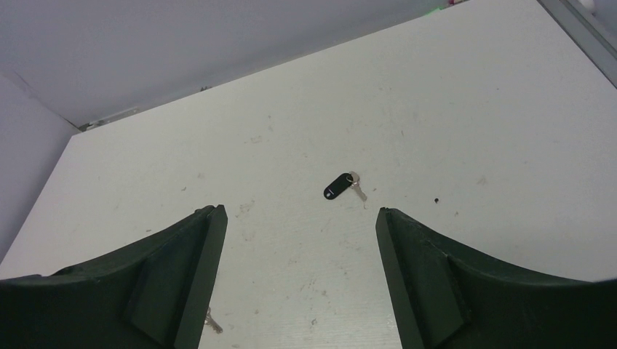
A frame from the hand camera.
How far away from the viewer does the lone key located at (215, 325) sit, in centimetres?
40.5

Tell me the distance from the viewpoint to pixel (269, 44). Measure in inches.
27.5

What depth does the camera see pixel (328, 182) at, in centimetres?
46.7

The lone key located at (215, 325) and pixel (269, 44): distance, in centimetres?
56.5

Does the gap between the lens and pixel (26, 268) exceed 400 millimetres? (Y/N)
Y

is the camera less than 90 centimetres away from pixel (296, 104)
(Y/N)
Y

